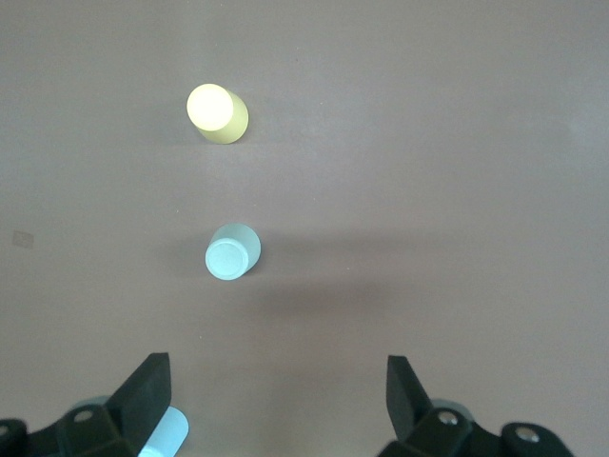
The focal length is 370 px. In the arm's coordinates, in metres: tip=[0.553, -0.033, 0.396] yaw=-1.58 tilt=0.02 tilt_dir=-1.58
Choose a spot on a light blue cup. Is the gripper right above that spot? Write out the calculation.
Light blue cup: pixel (233, 251)
Where the gripper would land: (292, 238)
Gap right in the image: about -0.075 m
Gap up in the image: about -0.004 m
Image right, in the arm's axes = (cos(yaw), sin(yaw)) = (cos(-1.58), sin(-1.58)) = (-0.009, -1.000)
Image up, in the arm's axes = (-sin(yaw), cos(yaw)) = (1.000, -0.009)
Move = gap right * image right + gap up * image up = -0.075 * (-0.009, -1.000) + (-0.004) * (1.000, -0.009) = (-0.003, 0.075) m
Goal = tip + move = (0.553, -0.033) + (-0.003, 0.075) = (0.550, 0.042) m
Distance to move = sqrt((-0.003)^2 + 0.075^2) = 0.075 m
Lined up (within 0.02 m)? 0.075 >= 0.02, so no
